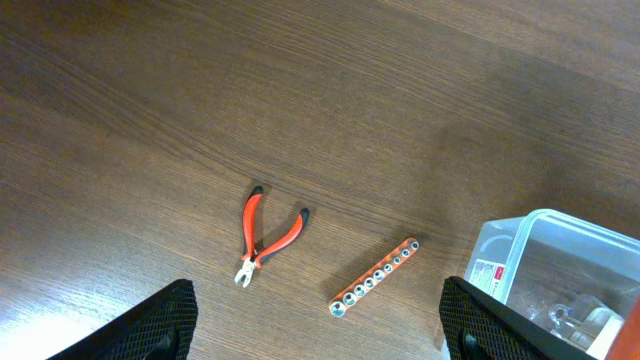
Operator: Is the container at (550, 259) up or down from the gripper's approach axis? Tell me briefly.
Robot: Go down.
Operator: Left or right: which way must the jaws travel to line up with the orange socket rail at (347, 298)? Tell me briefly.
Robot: Right, no doubt.
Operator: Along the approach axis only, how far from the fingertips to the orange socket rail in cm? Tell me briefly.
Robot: Around 19.4 centimeters forward.
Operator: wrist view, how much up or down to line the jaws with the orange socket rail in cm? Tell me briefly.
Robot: Estimate: 20.2 centimeters down.
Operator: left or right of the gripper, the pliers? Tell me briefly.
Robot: I'm going with left.
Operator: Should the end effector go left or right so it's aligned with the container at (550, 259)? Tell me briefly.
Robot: Right, no doubt.
